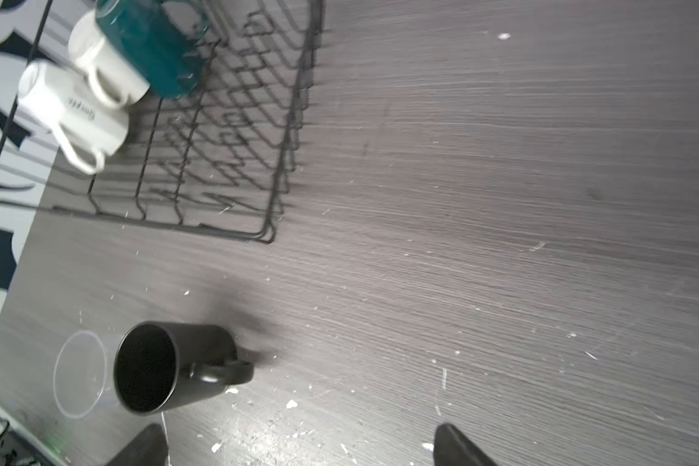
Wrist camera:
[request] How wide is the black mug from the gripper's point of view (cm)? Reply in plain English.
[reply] Approximately 7.6 cm.
